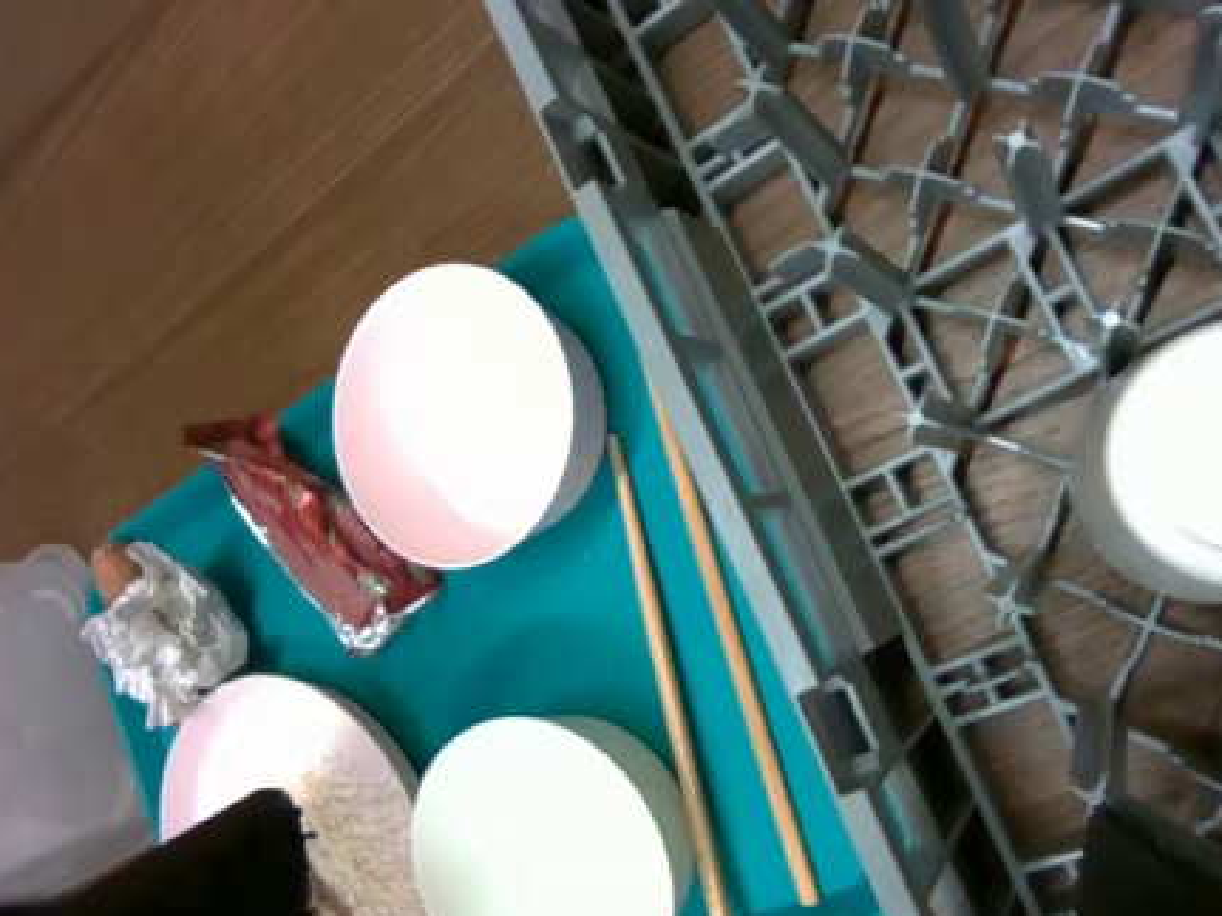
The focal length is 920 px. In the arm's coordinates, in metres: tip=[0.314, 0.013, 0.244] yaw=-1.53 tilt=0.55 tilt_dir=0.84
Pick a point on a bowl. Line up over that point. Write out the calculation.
Bowl: pixel (466, 398)
Where the gripper would land: (980, 574)
Offset right in the image ≈ -0.207 m
Offset up in the image ≈ 0.064 m
Image right, in the arm's axes = (cos(yaw), sin(yaw)) = (cos(-1.53), sin(-1.53)) = (0.041, -0.999)
Image up, in the arm's axes = (-sin(yaw), cos(yaw)) = (0.999, 0.041)
Move = offset right × image right + offset up × image up = -0.207 × (0.041, -0.999) + 0.064 × (0.999, 0.041) = (0.055, 0.209) m
Goal = tip + move = (0.314, 0.013) + (0.055, 0.209) = (0.369, 0.222) m
Distance to move = √(0.055² + 0.209²) = 0.216 m
Lined up before moving (within 0.02 m)? 0.216 ≥ 0.02, so no
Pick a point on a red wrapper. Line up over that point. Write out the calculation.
Red wrapper: pixel (361, 582)
Where the gripper would land: (980, 574)
Offset right in the image ≈ -0.255 m
Offset up in the image ≈ -0.015 m
Image right, in the arm's axes = (cos(yaw), sin(yaw)) = (cos(-1.53), sin(-1.53)) = (0.041, -0.999)
Image up, in the arm's axes = (-sin(yaw), cos(yaw)) = (0.999, 0.041)
Move = offset right × image right + offset up × image up = -0.255 × (0.041, -0.999) + (-0.015) × (0.999, 0.041) = (-0.025, 0.254) m
Goal = tip + move = (0.314, 0.013) + (-0.025, 0.254) = (0.289, 0.267) m
Distance to move = √((-0.025)² + 0.254²) = 0.255 m
Lined up before moving (within 0.02 m)? 0.255 ≥ 0.02, so no
